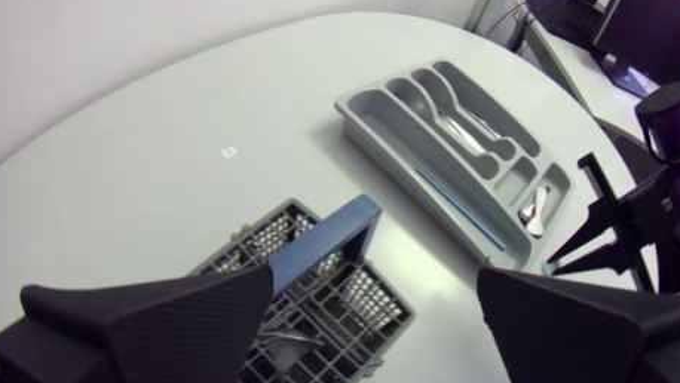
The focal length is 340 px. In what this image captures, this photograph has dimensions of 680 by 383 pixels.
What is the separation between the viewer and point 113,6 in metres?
0.397

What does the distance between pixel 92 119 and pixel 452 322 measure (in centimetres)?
63.4

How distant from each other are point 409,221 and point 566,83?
34.41 inches

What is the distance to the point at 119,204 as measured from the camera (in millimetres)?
386

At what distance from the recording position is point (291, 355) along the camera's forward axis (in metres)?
0.220

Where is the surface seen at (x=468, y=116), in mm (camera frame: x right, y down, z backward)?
(226, -134, -555)

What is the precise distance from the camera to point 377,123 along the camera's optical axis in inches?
20.96

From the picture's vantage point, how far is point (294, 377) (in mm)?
218

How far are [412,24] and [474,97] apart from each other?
32.8cm

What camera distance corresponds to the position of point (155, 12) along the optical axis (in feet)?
1.532

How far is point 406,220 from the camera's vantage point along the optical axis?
44.4 centimetres

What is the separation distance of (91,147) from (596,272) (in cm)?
85.5

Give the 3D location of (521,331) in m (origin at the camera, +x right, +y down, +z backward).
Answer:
(0.048, 0.038, -0.075)

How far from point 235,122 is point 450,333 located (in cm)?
42.4

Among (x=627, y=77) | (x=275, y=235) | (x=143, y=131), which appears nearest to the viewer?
(x=275, y=235)

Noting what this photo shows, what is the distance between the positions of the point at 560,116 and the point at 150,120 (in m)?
0.865

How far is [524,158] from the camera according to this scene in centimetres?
49.8

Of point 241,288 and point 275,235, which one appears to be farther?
point 275,235

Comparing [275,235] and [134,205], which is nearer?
[275,235]

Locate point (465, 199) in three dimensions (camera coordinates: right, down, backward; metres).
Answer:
(0.184, 0.012, -0.471)

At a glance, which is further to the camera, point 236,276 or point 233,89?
point 233,89

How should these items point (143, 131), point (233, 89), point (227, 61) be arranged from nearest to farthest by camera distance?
point (143, 131) < point (233, 89) < point (227, 61)

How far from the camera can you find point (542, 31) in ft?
3.292
